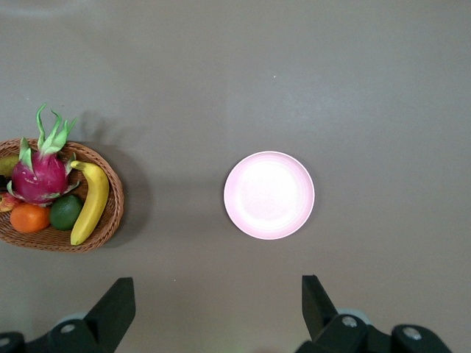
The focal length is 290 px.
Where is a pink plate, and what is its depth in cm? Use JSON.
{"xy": [268, 189], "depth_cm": 63.1}
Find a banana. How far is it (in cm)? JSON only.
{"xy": [97, 179], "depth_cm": 59.7}
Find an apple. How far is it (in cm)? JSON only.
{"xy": [9, 201], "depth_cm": 58.5}
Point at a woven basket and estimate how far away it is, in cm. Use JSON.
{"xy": [51, 239], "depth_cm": 63.9}
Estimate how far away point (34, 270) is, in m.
0.71
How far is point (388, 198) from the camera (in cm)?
62.6
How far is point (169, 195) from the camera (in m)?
0.66
